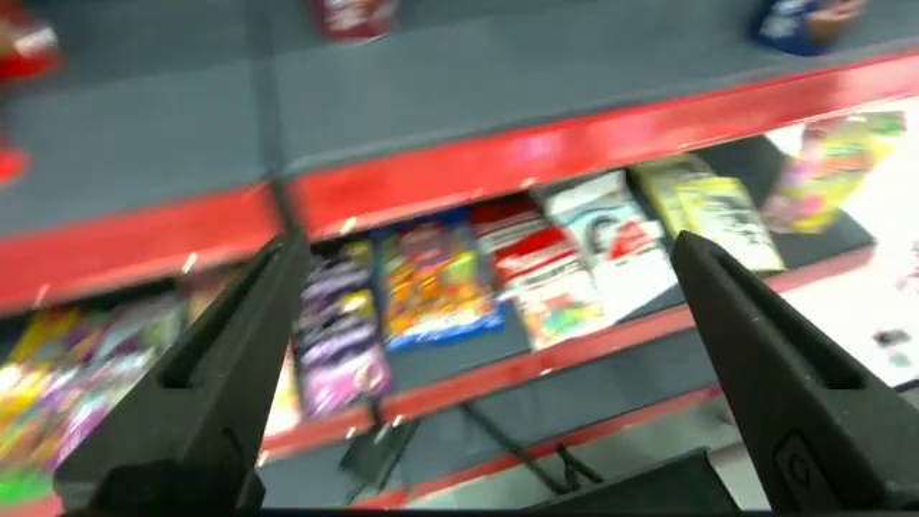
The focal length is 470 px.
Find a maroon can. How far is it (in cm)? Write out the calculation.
Location: (349, 23)
Edges: (319, 21), (392, 21)
Span in pixels = 392 - 319 = 73 px
Actual span ~ 5.7 cm
Distance from the camera = focal length * actual span / span in pixels = 470 * 5.7 / 73 = 36.7 cm
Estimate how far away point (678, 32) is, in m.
0.37
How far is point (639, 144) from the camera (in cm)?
33.8
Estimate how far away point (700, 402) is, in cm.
107.5
